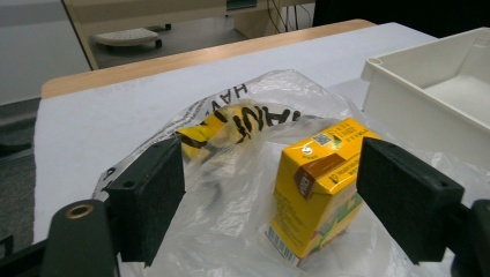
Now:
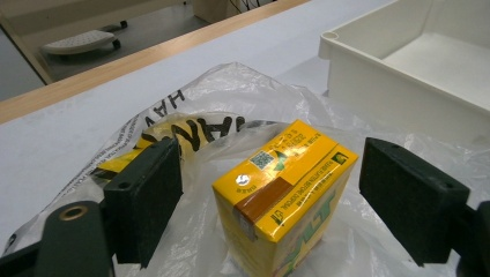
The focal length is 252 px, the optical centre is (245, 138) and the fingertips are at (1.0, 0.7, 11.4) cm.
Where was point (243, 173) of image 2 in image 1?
[307, 146]
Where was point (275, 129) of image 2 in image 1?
[327, 124]
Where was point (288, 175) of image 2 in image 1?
[342, 152]
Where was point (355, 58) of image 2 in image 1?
[396, 82]
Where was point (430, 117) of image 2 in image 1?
[460, 141]
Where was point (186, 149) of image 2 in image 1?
[255, 127]
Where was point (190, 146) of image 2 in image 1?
[257, 125]
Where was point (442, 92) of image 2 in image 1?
[474, 123]
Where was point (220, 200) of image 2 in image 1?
[286, 163]
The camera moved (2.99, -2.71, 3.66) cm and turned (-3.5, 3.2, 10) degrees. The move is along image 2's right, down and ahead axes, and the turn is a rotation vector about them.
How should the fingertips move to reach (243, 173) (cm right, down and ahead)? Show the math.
Match in image 1: (307, 146)
Lens distortion: small
With the camera's turn undone = (307, 146) rotated by (3.5, -3.2, -10) degrees = (291, 121)
Parallax in y = 121 - 173 = -52 px
Pixels from centre = 121 - 138 = -17 px
Depth = (focal length * move down - pixels from centre * move ahead) / parallax = (252 * (-2.71) - (-17) * 3.66) / (-52) = (-682.92 - (-62.22)) / (-52) = -620.7 / (-52) = 11.9 cm
Right of the camera = (x - centre x) * depth / focal length = (243 - 245) * 11.9 / 252 = -0.1 cm
Down from the camera = (y - centre y) * depth / focal length = (173 - 138) * 11.9 / 252 = 1.7 cm
Offset = (right, down, depth) - fingertips = (-0.1, 1.7, 11.9) - (1.0, 0.7, 11.4) = (-1.1, 1.0, 0.5) cm
Between the fingers? maybe
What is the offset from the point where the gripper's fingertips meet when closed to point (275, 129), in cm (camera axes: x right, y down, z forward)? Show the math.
Match in image 1: (327, 124)
Lens distortion: small
With the camera's turn undone = (327, 124) rotated by (3.5, -3.2, -10) degrees = (307, 96)
Parallax in y = 96 - 129 = -33 px
Pixels from centre = 96 - 138 = -42 px
Depth = (focal length * move down - pixels from centre * move ahead) / parallax = (252 * (-2.71) - (-42) * 3.66) / (-33) = (-682.92 - (-153.72)) / (-33) = -529.2 / (-33) = 16.0 cm
Right of the camera = (x - centre x) * depth / focal length = (275 - 245) * 16.0 / 252 = 1.9 cm
Down from the camera = (y - centre y) * depth / focal length = (129 - 138) * 16.0 / 252 = -0.6 cm
Offset = (right, down, depth) - fingertips = (1.9, -0.6, 16.0) - (1.0, 0.7, 11.4) = (0.9, -1.3, 4.6) cm
Between the fingers? no
